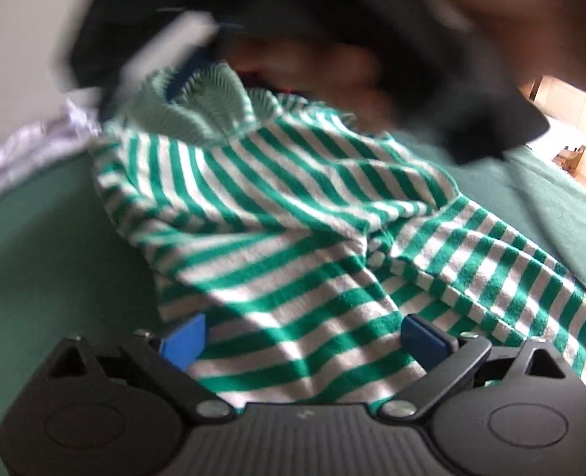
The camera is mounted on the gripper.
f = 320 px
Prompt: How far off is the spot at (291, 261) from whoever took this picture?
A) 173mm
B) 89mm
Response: A

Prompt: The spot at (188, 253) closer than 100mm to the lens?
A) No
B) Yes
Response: A

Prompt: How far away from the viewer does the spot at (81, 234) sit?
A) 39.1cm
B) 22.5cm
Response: B

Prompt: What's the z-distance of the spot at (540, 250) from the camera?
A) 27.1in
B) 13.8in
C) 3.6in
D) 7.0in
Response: D

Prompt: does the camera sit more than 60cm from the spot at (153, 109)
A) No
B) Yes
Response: A

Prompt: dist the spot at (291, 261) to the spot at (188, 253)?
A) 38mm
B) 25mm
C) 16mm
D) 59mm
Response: D

